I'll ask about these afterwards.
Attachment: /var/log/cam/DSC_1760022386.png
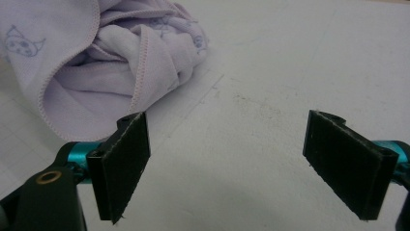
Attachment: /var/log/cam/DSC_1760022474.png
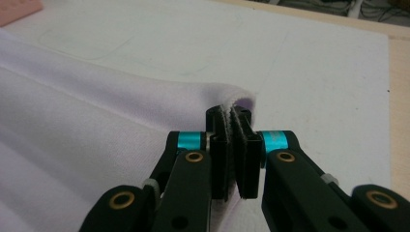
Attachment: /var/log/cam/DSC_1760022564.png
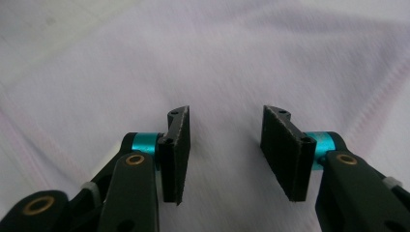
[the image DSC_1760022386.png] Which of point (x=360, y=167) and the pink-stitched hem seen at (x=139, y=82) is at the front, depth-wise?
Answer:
Point (x=360, y=167).
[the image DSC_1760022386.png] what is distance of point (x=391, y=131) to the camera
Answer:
Roughly 0.16 m.
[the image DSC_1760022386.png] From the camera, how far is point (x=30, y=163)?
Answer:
Roughly 0.18 m.
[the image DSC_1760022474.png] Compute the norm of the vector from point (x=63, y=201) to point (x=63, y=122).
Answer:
Roughly 0.07 m.
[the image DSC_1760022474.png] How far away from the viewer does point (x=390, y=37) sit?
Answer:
Roughly 0.28 m.
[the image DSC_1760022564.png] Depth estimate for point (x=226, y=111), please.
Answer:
Roughly 0.14 m.
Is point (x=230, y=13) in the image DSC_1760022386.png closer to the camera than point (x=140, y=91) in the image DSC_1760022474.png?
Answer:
No.
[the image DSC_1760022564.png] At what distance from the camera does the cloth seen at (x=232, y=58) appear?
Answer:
Roughly 0.17 m.
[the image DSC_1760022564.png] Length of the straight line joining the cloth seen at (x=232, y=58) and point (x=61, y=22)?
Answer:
Roughly 0.16 m.
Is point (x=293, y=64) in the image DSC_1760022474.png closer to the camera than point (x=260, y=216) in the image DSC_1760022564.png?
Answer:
No.
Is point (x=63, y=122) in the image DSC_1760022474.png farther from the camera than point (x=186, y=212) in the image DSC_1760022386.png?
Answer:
Yes.
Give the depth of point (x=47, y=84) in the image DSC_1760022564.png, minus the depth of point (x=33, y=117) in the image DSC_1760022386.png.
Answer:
-0.06 m.
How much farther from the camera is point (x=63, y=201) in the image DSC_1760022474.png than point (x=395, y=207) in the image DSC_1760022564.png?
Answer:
0.11 m.
